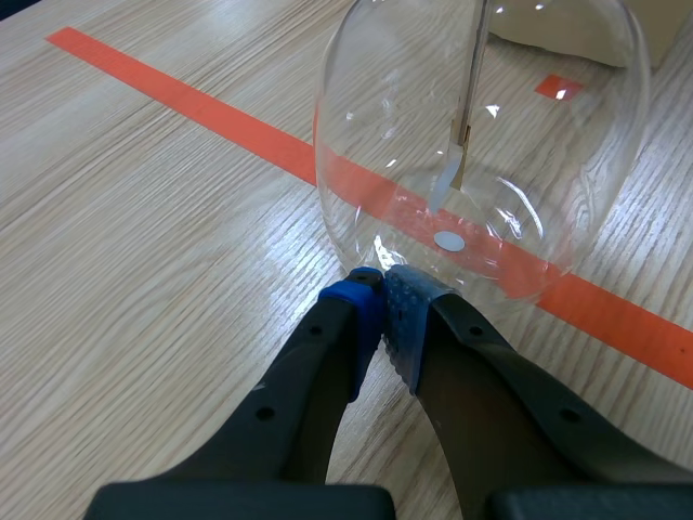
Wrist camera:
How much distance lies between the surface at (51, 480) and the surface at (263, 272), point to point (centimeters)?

10.0

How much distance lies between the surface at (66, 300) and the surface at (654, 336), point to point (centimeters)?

22.6

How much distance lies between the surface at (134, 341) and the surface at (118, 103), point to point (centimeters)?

16.6

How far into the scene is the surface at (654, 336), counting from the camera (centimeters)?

14.2

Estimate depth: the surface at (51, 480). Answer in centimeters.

13.9

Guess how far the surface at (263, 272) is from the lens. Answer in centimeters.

17.5

